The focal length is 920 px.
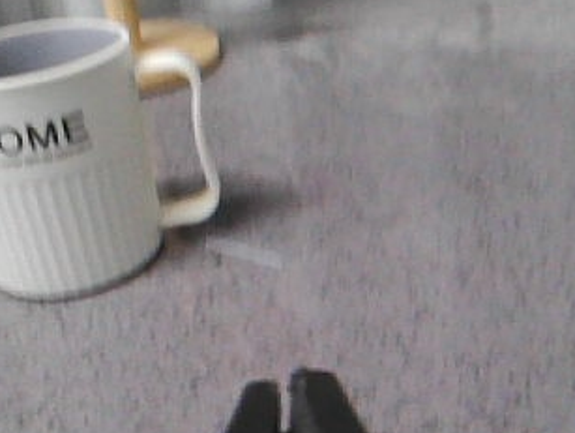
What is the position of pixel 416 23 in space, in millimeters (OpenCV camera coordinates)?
(93, -138, 658)

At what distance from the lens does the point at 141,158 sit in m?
0.383

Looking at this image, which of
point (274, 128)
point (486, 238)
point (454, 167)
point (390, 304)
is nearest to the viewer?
point (390, 304)

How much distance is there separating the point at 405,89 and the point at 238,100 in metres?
0.101

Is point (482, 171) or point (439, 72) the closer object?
point (482, 171)

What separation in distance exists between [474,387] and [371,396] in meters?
0.033

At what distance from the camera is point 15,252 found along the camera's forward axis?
0.371 metres

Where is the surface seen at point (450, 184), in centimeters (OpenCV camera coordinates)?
(7.6, -1.5, 42.8)

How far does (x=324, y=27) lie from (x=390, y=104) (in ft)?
0.565

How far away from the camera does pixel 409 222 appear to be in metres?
0.401

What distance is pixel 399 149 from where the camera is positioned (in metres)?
0.469

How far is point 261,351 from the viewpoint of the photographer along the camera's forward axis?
1.087 feet

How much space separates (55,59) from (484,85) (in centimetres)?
25.0

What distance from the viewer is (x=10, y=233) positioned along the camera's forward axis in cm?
36.6

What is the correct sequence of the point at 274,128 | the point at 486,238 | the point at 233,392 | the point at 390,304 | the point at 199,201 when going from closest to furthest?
1. the point at 233,392
2. the point at 390,304
3. the point at 486,238
4. the point at 199,201
5. the point at 274,128

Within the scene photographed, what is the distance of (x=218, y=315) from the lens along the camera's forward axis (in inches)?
13.97

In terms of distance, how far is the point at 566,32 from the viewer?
59.6 centimetres

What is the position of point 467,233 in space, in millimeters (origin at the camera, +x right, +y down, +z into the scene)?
(75, 7, 387)

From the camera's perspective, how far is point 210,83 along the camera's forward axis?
59.6 cm

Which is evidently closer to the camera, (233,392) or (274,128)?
(233,392)

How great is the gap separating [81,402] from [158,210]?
4.22 inches

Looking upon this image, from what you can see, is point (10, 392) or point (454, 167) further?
point (454, 167)

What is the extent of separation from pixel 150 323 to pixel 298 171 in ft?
0.445
